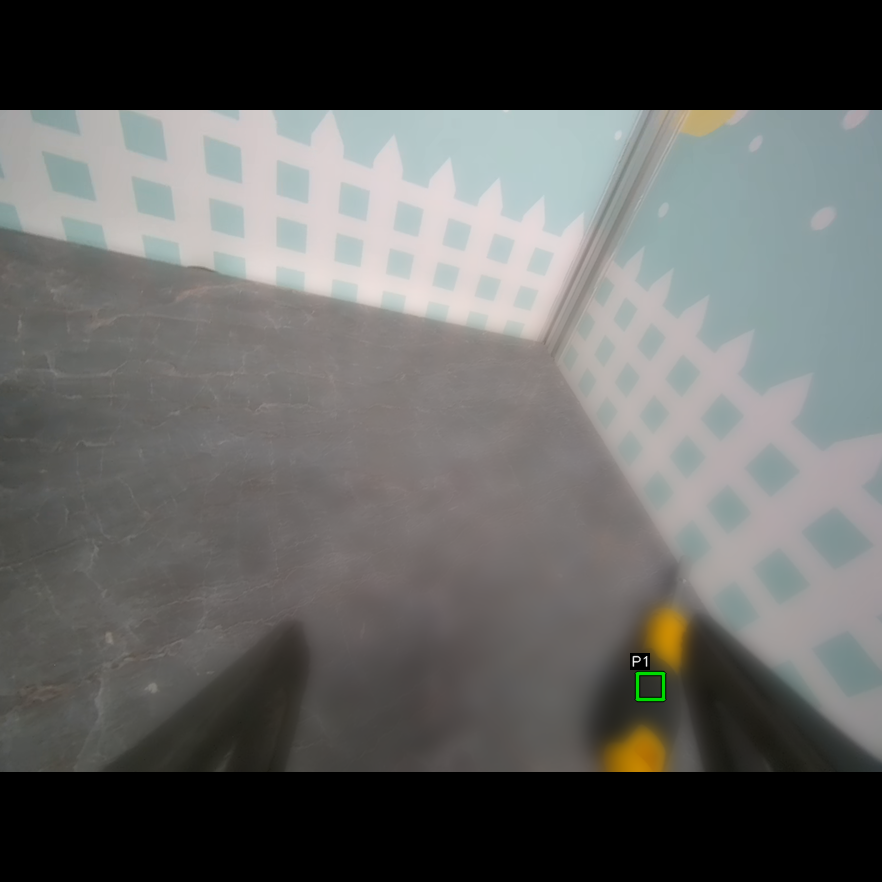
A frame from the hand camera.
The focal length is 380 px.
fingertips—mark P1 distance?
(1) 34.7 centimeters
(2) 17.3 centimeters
(2) 17.3 centimeters
